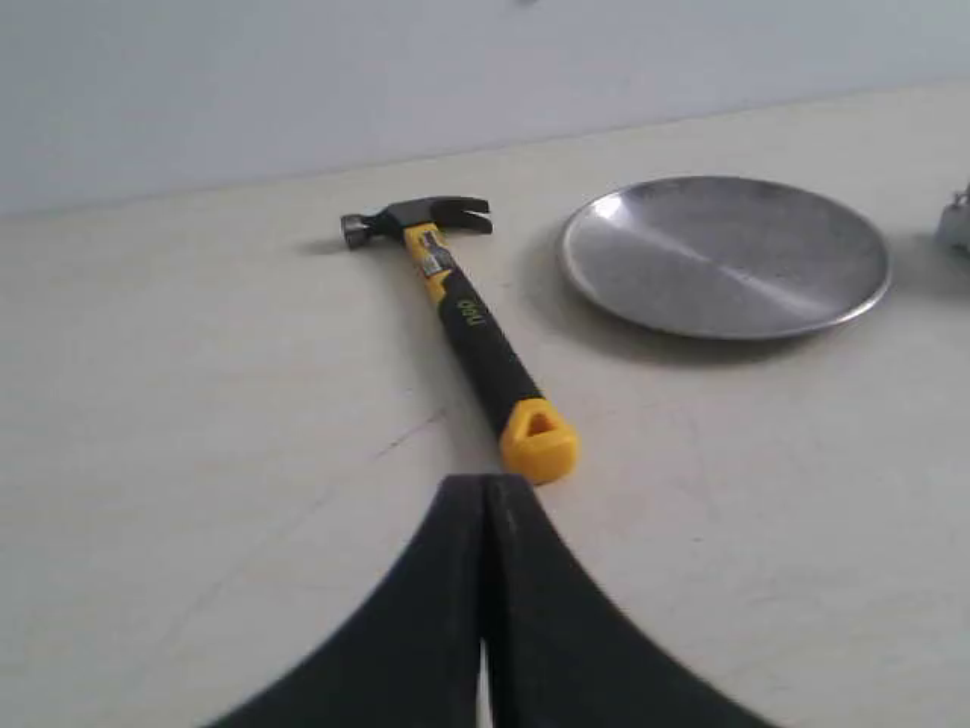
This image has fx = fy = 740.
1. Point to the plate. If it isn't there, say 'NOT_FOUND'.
x=726, y=255
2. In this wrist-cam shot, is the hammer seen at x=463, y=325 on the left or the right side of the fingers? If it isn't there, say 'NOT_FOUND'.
Left
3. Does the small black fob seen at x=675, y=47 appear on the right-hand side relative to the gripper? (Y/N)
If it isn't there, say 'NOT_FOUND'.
NOT_FOUND
